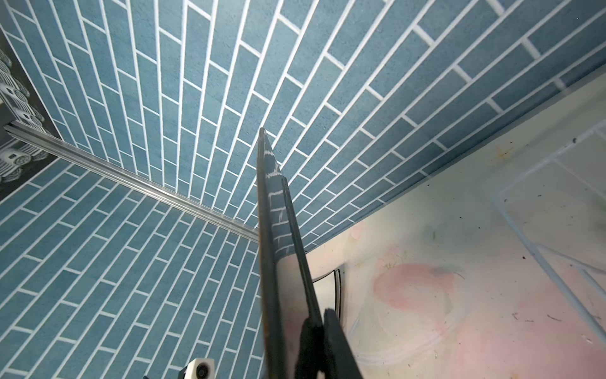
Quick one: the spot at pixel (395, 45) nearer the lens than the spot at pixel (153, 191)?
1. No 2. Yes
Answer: 2.
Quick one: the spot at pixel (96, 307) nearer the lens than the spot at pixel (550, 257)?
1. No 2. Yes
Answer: 1.
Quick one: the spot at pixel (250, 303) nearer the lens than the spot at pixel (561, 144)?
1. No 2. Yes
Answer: 1.
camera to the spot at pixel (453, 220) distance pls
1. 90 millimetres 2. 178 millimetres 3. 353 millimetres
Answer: 3.
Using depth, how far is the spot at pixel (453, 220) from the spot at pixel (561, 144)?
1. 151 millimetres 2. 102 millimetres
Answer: 1.
